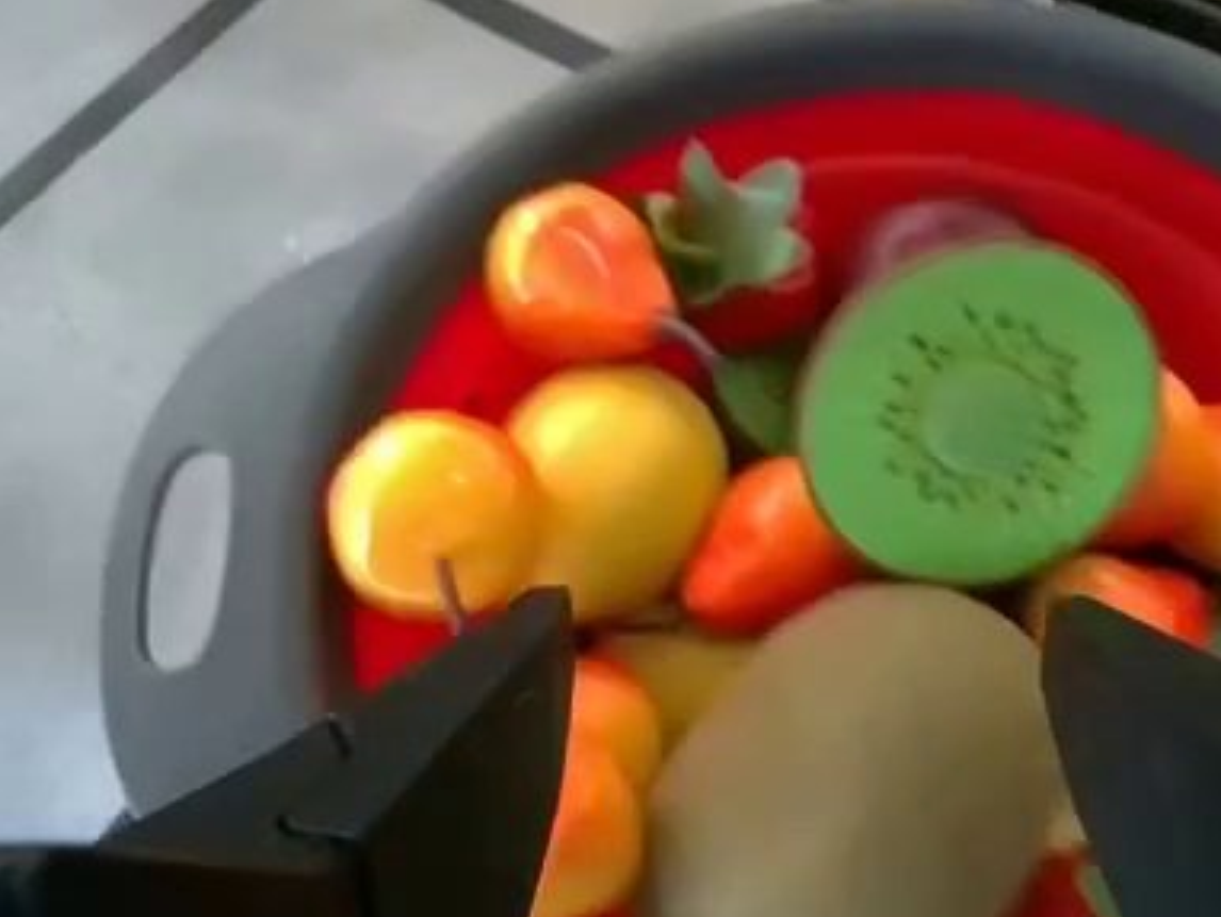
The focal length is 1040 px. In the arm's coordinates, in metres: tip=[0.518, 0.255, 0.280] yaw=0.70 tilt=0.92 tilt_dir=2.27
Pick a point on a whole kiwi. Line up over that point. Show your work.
Whole kiwi: pixel (848, 774)
Going straight down, the gripper lands at: (801, 740)
Error right in the image ~ 0.006 m
Error up in the image ~ -0.005 m
Image right, in the arm's axes = (cos(yaw), sin(yaw)) = (cos(0.70), sin(0.70)) = (0.765, 0.644)
Image up, in the arm's axes = (-sin(yaw), cos(yaw)) = (-0.644, 0.765)
Move = error right * image right + error up * image up = 0.006 * (0.765, 0.644) + (-0.005) * (-0.644, 0.765) = (0.008, 0.000) m
New position = tip + move = (0.518, 0.255) + (0.008, 0.000) = (0.526, 0.255) m
Distance to move = sqrt(0.008**2 + 0.000**2) = 0.008 m
Lined up to begin with (within 0.02 m)? 0.008 < 0.02, so yes
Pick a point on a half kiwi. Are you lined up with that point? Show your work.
Half kiwi: pixel (976, 416)
Going straight down, the gripper lands at: (801, 740)
Error right in the image ~ 0.025 m
Error up in the image ~ 0.040 m
Image right, in the arm's axes = (cos(yaw), sin(yaw)) = (cos(0.70), sin(0.70)) = (0.765, 0.644)
Image up, in the arm's axes = (-sin(yaw), cos(yaw)) = (-0.644, 0.765)
Move = error right * image right + error up * image up = 0.025 * (0.765, 0.644) + 0.040 * (-0.644, 0.765) = (-0.007, 0.047) m
New position = tip + move = (0.518, 0.255) + (-0.007, 0.047) = (0.511, 0.302) m
Distance to move = sqrt((-0.007)**2 + 0.047**2) = 0.048 m
Lined up (within 0.02 m)? 0.048 >= 0.02, so no
